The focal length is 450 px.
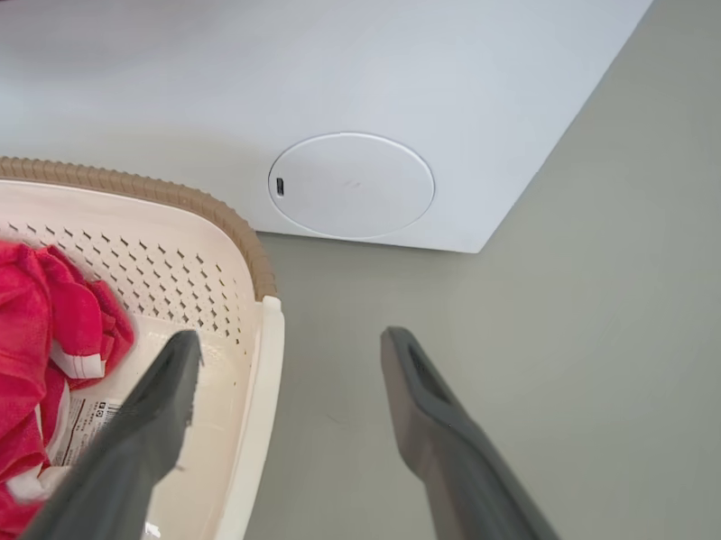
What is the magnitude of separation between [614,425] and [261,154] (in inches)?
12.01

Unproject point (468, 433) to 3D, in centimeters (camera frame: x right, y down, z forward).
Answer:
(1.7, 2.7, 7.6)

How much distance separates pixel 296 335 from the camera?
0.34 meters

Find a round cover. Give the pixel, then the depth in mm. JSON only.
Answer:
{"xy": [350, 185], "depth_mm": 280}

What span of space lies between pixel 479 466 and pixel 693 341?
385 millimetres

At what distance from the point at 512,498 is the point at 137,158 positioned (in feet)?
0.90

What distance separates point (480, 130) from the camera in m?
0.23

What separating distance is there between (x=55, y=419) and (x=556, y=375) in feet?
1.15

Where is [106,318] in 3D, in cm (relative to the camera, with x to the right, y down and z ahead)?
(-17.3, 3.4, 27.7)

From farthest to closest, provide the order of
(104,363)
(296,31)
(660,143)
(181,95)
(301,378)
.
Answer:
(660,143) → (301,378) → (104,363) → (181,95) → (296,31)

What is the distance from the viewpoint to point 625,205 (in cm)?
42.8

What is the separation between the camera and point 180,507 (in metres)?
0.26

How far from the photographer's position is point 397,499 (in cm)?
29.9

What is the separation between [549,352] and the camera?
0.36 metres

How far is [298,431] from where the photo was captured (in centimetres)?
30.7

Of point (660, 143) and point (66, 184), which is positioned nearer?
point (66, 184)

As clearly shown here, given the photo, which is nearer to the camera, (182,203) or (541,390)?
(182,203)

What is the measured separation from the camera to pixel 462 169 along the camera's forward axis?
0.26m
